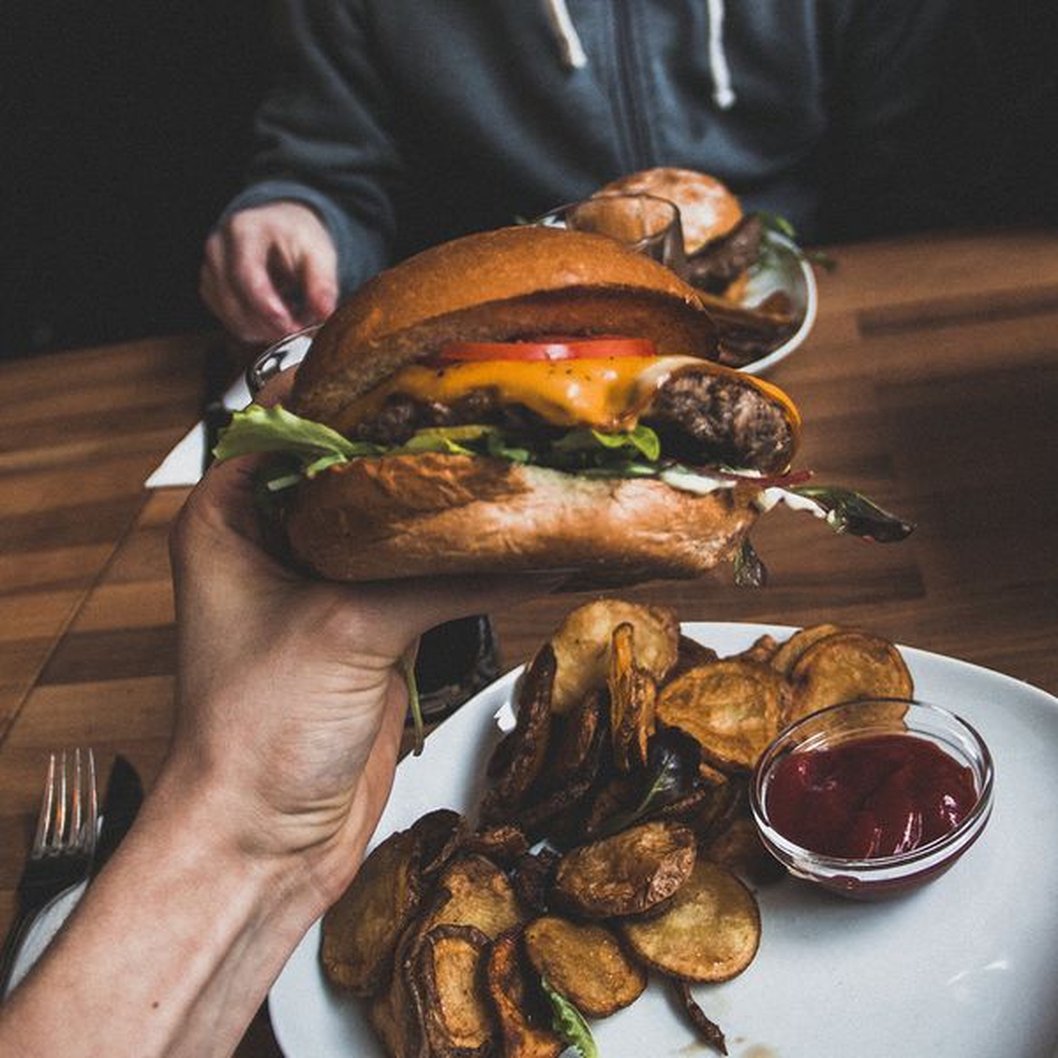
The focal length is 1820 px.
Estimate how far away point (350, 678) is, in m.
0.424
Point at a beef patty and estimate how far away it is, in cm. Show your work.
Pixel: (670, 413)
Edges: (360, 424), (787, 424)
Apparent span = 787 - 360 = 427 px
Actual span ≈ 9.8 cm
Depth = focal length · actual span / apparent span = 1820 · 9.8 / 427 = 41.8 cm
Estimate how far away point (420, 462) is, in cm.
40.1
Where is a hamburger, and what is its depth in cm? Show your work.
Pixel: (519, 424)
Edges: (228, 429), (794, 418)
Apparent span = √((794 - 228)² + (429 - 418)²) = 566 px
Actual span ≈ 12.9 cm
Depth = focal length · actual span / apparent span = 1820 · 12.9 / 566 = 41.5 cm
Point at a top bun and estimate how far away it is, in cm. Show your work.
Pixel: (498, 307)
Edges: (314, 339), (685, 283)
Apparent span = √((685 - 314)² + (339 - 283)²) = 375 px
Actual span ≈ 8.7 cm
Depth = focal length · actual span / apparent span = 1820 · 8.7 / 375 = 42.2 cm
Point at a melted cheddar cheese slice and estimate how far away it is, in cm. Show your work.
Pixel: (551, 388)
Edges: (342, 413), (776, 388)
Apparent span = √((776 - 342)² + (413 - 388)²) = 435 px
Actual span ≈ 9.7 cm
Depth = focal length · actual span / apparent span = 1820 · 9.7 / 435 = 40.6 cm
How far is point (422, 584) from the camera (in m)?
0.422
